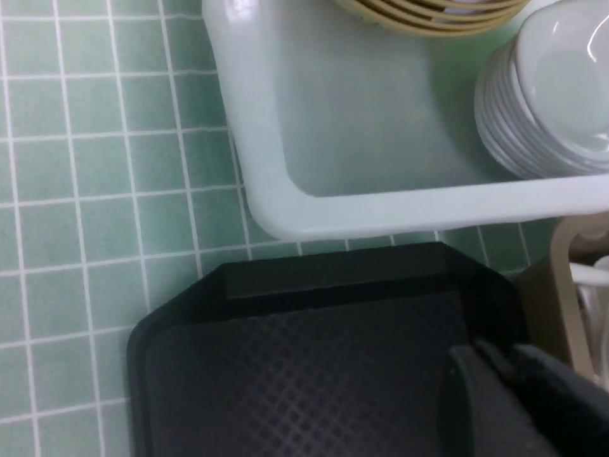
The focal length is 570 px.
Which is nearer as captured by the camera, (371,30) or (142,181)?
(142,181)

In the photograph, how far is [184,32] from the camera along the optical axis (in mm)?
454

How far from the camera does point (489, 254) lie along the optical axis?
0.480 metres

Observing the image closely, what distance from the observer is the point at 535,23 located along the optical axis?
0.431 m

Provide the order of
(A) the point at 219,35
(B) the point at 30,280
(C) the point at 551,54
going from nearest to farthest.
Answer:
(A) the point at 219,35 < (B) the point at 30,280 < (C) the point at 551,54

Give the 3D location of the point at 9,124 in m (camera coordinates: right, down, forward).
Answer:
(-0.207, -0.073, 0.400)

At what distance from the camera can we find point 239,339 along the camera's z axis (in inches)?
15.90

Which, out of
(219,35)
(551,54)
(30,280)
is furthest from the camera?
(551,54)

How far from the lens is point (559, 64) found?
1.479 ft

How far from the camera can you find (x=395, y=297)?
0.444 meters

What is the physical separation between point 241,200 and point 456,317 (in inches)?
7.51

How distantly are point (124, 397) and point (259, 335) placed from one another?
9.9 cm

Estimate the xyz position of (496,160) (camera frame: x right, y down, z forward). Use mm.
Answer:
(165, -59, 504)

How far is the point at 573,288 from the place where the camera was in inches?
15.31

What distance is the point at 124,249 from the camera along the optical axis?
15.75 inches

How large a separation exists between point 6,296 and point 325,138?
26.0 centimetres

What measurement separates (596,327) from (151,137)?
358mm

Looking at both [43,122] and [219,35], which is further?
[43,122]

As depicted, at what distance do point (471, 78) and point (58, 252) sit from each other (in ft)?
1.218

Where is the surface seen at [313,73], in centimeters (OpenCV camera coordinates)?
(0.7, -12.7, 47.6)

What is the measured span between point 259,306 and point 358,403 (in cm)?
10.2

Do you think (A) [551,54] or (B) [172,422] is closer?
(B) [172,422]

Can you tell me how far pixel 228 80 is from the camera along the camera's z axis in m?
0.294
